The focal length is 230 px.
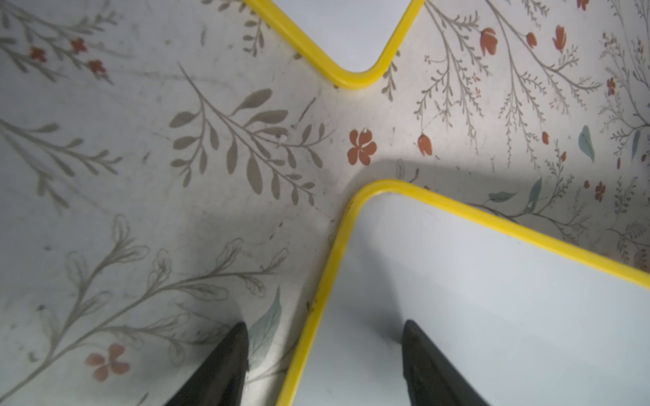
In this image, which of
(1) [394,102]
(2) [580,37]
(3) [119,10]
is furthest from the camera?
(2) [580,37]

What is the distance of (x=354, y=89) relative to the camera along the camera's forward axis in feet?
0.353

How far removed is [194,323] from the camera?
0.295 ft

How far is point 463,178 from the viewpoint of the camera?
13.8 cm

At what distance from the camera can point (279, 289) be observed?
102 mm

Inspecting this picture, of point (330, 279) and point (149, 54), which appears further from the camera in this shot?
point (330, 279)

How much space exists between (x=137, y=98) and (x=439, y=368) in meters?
0.126

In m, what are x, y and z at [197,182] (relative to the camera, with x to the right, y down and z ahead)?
(-0.048, -0.007, 0.086)

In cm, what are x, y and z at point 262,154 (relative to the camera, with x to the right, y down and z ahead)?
(-2.5, -1.8, 9.4)

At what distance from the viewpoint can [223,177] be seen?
0.295 feet

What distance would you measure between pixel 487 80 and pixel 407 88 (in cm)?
6.0

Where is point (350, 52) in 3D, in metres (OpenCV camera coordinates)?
(0.011, -0.063, 0.104)

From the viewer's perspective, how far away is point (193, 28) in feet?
0.270

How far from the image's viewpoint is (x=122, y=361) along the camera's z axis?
8.2 cm

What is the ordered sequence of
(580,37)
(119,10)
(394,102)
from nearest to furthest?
(119,10) < (394,102) < (580,37)

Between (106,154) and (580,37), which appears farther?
(580,37)

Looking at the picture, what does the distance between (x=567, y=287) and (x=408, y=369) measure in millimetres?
85

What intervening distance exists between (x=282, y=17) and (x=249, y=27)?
13mm

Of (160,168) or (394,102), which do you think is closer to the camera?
(160,168)

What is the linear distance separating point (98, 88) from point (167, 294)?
0.069 metres

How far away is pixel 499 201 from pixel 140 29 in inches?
7.76

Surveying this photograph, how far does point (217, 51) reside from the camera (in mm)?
86

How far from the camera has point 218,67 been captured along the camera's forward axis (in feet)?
0.282
